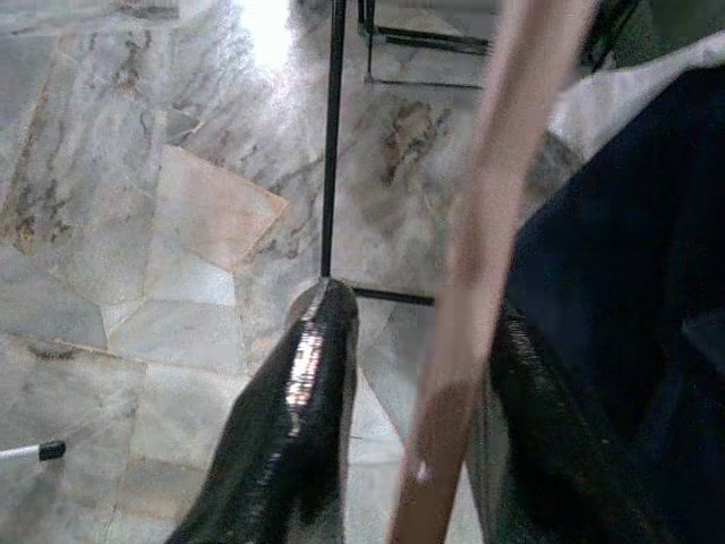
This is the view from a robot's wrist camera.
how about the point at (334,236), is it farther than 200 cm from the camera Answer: No
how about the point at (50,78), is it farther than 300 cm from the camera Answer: No
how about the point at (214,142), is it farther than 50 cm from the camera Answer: Yes
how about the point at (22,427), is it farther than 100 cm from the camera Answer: No
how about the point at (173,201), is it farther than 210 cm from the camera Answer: No
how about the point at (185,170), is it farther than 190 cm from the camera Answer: No
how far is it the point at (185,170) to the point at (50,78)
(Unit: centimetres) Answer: Around 46.0 cm
